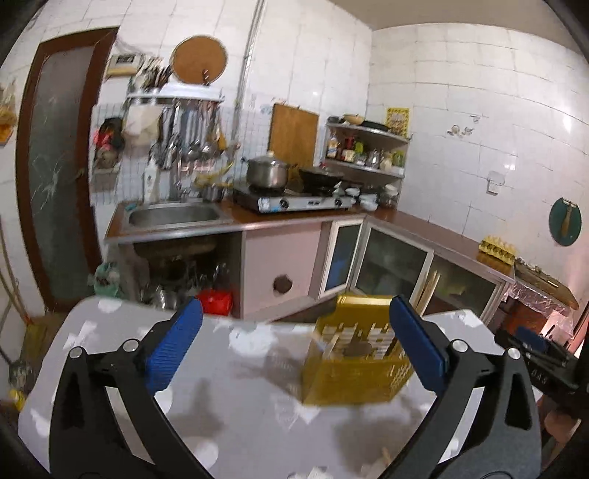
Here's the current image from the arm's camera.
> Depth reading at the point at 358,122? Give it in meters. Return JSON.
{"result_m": 1.61}
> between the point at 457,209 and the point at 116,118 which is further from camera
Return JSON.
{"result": "point at 457,209"}
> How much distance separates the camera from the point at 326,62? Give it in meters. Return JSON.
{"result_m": 1.53}
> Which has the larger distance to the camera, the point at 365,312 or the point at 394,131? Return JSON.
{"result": "point at 394,131"}
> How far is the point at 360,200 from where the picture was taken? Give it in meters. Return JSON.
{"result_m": 1.78}
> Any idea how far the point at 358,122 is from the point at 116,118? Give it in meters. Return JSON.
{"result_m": 1.68}
